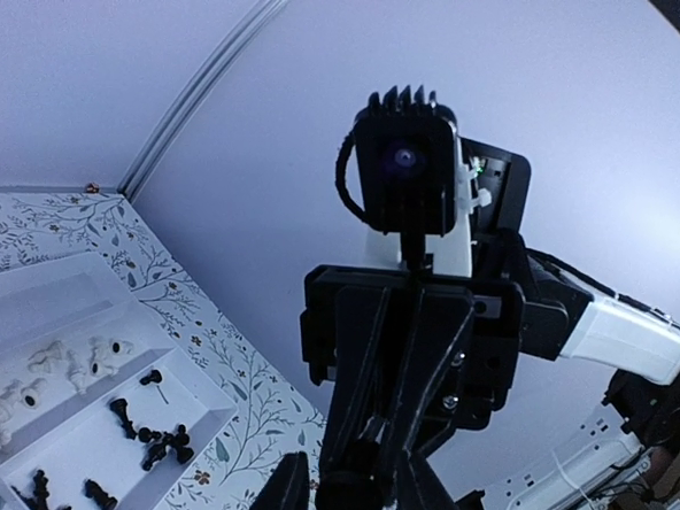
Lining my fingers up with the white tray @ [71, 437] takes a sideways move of 24.6cm to the left.
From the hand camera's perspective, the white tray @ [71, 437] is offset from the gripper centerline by 15.6cm down.
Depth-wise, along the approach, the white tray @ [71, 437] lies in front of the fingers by 10.9cm.
